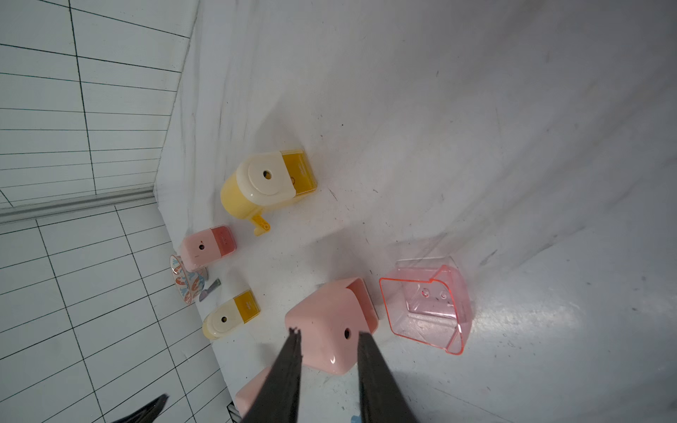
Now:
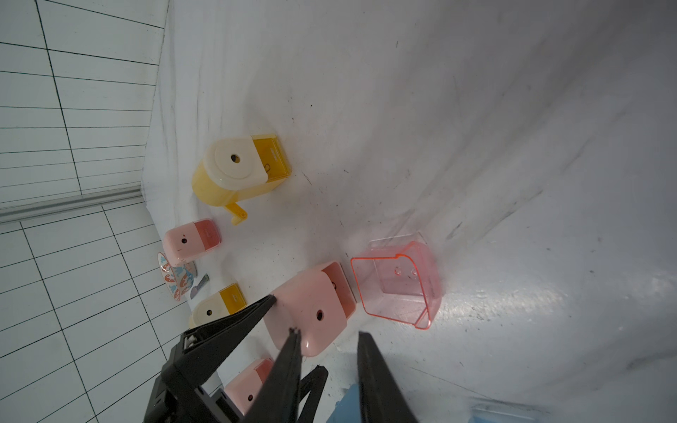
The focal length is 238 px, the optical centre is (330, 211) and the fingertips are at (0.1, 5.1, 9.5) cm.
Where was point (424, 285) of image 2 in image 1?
[457, 311]
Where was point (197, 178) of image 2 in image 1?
[226, 191]
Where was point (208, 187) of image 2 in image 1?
[237, 200]
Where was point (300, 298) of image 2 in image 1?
[328, 315]
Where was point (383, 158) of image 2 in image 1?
[416, 181]
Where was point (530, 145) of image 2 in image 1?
[573, 182]
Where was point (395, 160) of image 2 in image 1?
[429, 184]
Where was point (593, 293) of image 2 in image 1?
[634, 331]
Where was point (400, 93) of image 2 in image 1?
[437, 120]
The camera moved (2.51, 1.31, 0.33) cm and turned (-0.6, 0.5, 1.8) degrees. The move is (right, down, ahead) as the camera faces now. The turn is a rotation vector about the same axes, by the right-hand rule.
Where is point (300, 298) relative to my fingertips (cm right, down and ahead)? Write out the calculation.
Same point in image 1: (328, 315)
Lens distortion: small
Without the rotation = (328, 315) rotated by (0.6, -0.5, -1.8) degrees = (329, 312)
Disparity in x = 329 − 300 = 29 px
Pixels from centre = 329 − 330 = -1 px
Depth = (focal length × move right − pixels from centre × move ahead) ÷ disparity = (238 × 2.51 − (-1) × 0.33) ÷ 29 = (597.38 − (-0.33)) ÷ 29 = 597.71 ÷ 29 = 20.6 cm
Right of the camera ≈ -2.6 cm
Down from the camera ≈ 7.0 cm
Offset = (right, down, depth) − fingertips = (-2.6, 7.0, 20.6) − (0.1, 5.1, 9.5) = (-2.7, 1.9, 11.1) cm
Between the fingers? no
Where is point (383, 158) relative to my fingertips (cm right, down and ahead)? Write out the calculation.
Same point in image 1: (416, 181)
Lens distortion: small
Without the rotation = (416, 181) rotated by (0.6, -0.5, -1.8) degrees = (413, 176)
Disparity in x = 413 − 383 = 30 px
Pixels from centre = 413 − 330 = 83 px
Depth = (focal length × move right − pixels from centre × move ahead) ÷ disparity = (238 × 2.51 − 83 × 0.33) ÷ 30 = (597.38 − 27.39) ÷ 30 = 569.99 ÷ 30 = 19.0 cm
Right of the camera ≈ 4.2 cm
Down from the camera ≈ -4.0 cm
Offset = (right, down, depth) − fingertips = (4.2, -4.0, 19.0) − (0.1, 5.1, 9.5) = (4.1, -9.1, 9.5) cm
Between the fingers? no
